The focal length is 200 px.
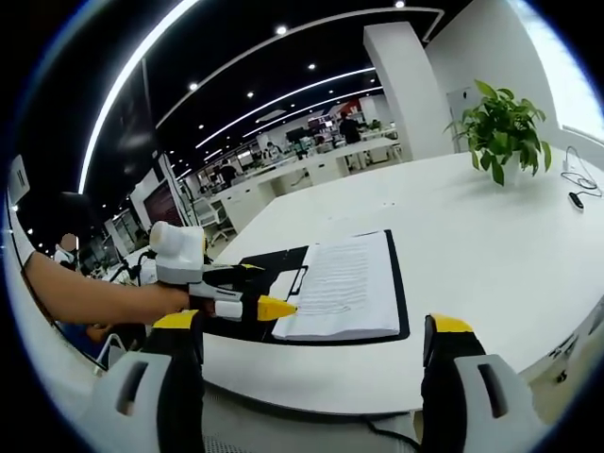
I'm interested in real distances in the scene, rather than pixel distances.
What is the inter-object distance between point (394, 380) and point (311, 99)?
7038 millimetres

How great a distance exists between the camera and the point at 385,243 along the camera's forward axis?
44.3 cm

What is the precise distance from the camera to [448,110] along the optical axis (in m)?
2.17

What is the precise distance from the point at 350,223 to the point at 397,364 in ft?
1.51

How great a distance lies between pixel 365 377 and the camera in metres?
0.20

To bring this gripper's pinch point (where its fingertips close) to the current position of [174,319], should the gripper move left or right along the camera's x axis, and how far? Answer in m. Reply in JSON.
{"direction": "left", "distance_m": 0.104}

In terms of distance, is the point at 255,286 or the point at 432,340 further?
the point at 255,286

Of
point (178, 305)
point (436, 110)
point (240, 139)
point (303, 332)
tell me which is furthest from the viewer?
point (240, 139)

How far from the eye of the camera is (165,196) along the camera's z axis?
562 mm

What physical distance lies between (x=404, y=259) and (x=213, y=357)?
442 mm

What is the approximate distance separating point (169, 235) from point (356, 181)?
3.188ft

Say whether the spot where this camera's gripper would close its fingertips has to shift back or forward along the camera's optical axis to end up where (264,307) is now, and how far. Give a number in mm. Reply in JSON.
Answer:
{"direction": "forward", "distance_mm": 92}

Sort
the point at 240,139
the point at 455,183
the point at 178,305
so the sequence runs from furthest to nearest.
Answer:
the point at 240,139 > the point at 455,183 > the point at 178,305

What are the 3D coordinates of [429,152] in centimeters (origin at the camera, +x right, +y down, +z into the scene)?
(171.8, -113.2, 231.8)

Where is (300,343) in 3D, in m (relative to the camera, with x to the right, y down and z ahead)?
(-0.015, 0.187, 0.294)

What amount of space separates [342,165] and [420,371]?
2.93 m

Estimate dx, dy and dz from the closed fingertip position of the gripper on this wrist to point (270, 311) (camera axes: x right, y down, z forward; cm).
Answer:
(-5.1, 3.4, 9.5)

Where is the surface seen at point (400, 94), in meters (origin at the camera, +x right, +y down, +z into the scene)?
(1.226, -1.846, 2.020)

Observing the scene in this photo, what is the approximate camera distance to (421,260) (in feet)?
1.18

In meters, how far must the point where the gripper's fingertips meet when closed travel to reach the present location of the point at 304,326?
0.21

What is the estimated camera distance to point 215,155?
558.9cm

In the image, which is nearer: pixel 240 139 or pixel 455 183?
pixel 455 183

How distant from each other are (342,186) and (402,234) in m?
0.62

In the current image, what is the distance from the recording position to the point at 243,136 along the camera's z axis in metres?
5.70

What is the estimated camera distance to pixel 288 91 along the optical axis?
4200 millimetres

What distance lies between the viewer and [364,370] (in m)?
0.21

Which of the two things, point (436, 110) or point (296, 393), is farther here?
point (436, 110)
